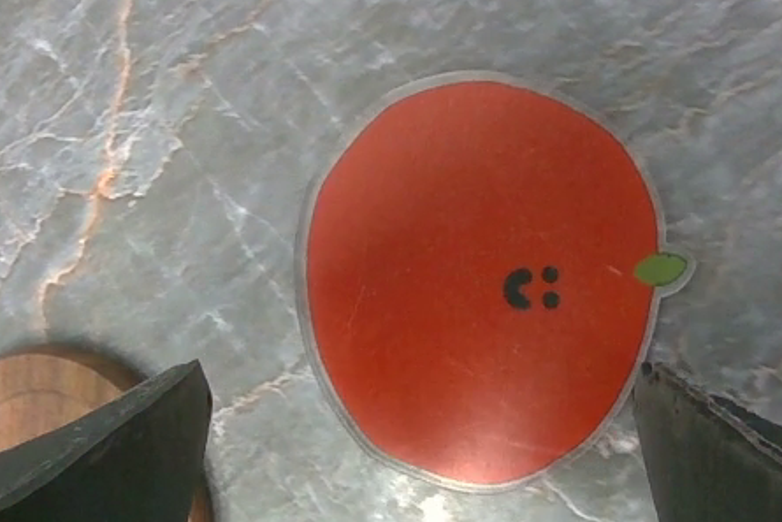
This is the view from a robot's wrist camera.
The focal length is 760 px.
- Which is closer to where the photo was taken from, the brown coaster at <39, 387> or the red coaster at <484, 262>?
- the red coaster
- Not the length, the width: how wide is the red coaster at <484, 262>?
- 7.5 centimetres
